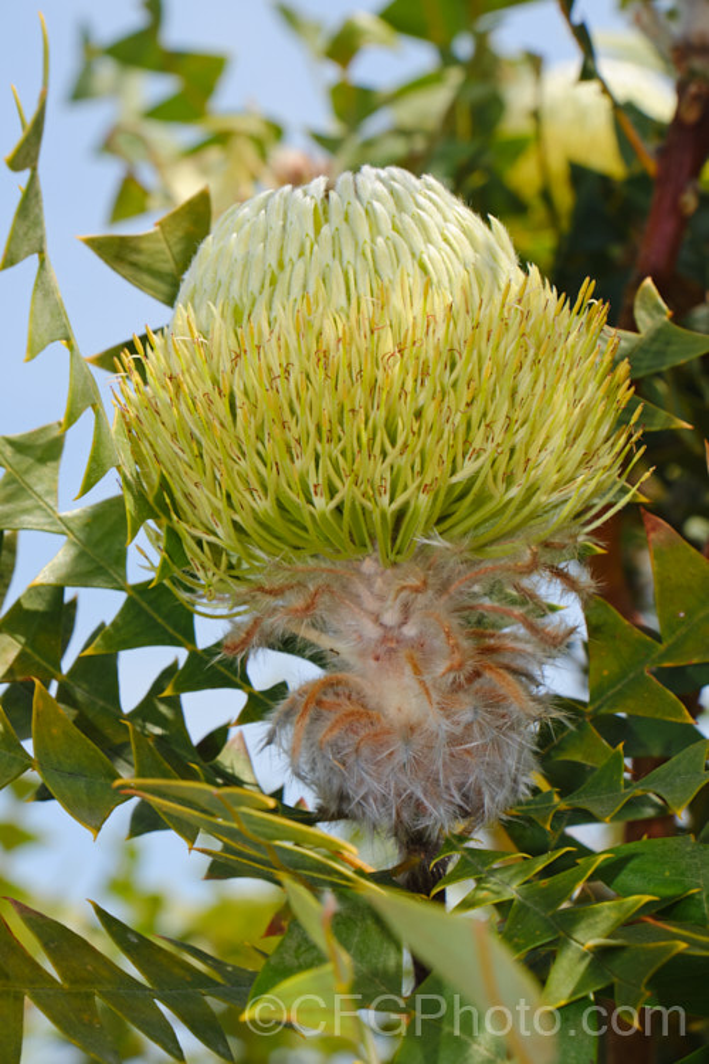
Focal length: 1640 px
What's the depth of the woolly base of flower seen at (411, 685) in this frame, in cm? 31.4 centimeters
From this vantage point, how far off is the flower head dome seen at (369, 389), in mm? 292 millimeters
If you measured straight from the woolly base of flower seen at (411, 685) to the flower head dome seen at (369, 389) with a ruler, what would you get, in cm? 6.0 centimeters
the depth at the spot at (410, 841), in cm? 32.5 centimeters
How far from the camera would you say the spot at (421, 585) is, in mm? 314 millimeters
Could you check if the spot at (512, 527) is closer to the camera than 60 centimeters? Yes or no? yes
